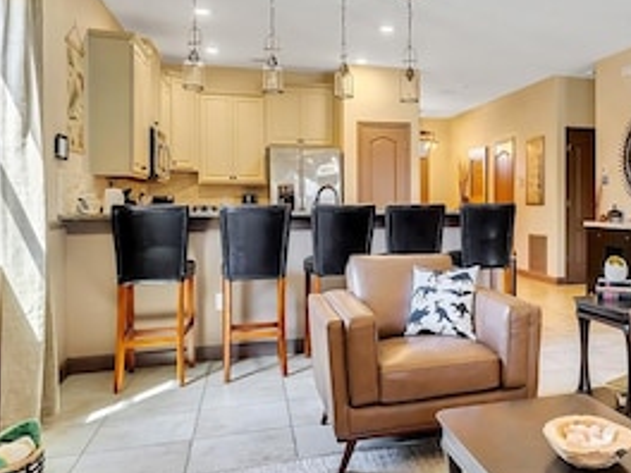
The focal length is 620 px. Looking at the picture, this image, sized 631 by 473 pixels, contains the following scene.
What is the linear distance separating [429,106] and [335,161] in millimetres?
3595

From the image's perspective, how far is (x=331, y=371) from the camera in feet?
8.70

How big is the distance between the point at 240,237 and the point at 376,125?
403cm

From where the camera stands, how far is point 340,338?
264cm

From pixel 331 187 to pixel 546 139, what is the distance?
291 cm

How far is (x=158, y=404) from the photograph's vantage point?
392 centimetres

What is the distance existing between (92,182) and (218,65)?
3.10 meters

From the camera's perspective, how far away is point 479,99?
9.68 meters

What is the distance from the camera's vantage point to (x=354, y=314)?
106 inches

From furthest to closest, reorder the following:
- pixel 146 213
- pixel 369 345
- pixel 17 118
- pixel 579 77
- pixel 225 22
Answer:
pixel 579 77 → pixel 225 22 → pixel 146 213 → pixel 17 118 → pixel 369 345

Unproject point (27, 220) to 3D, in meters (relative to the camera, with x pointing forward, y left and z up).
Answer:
(3.57, 1.31, 0.09)

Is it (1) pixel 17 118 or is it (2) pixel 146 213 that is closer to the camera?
(1) pixel 17 118

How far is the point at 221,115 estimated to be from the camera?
806 centimetres

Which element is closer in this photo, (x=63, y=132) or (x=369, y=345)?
(x=369, y=345)

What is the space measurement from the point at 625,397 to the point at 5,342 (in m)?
3.10

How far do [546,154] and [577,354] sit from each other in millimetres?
4176

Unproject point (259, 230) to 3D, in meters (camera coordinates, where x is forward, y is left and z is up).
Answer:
(4.25, 0.28, 0.04)

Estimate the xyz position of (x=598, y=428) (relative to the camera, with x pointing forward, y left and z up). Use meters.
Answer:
(1.61, -0.79, -0.54)

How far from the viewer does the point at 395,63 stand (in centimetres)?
736

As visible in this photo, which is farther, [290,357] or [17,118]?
[290,357]

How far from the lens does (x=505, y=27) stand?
565cm

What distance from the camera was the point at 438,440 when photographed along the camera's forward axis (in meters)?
2.97

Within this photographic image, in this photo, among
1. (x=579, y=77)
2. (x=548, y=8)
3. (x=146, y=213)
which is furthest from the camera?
(x=579, y=77)
